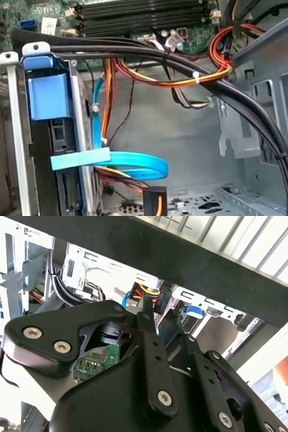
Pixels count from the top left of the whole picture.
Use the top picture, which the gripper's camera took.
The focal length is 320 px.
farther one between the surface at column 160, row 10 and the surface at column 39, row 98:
surface at column 160, row 10
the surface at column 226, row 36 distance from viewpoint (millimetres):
332
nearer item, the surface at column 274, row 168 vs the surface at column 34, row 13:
surface at column 274, row 168
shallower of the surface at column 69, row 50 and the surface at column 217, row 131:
surface at column 69, row 50
